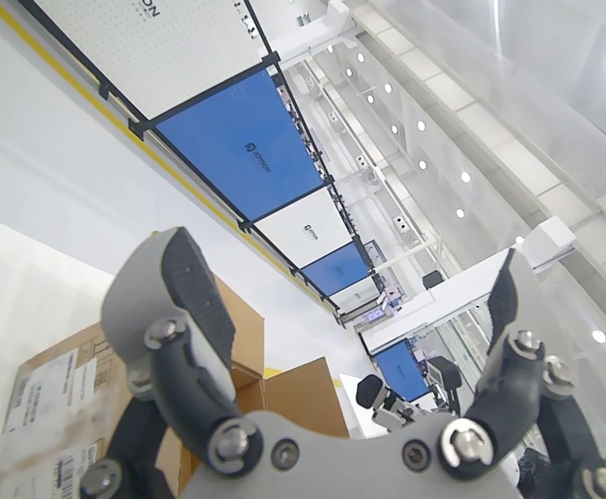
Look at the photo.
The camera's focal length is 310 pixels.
range to the point at (147, 172)	226 centimetres
viewer distance to the point at (598, 151)	388 centimetres
the point at (216, 262) minus the point at (121, 399) depth	232 centimetres
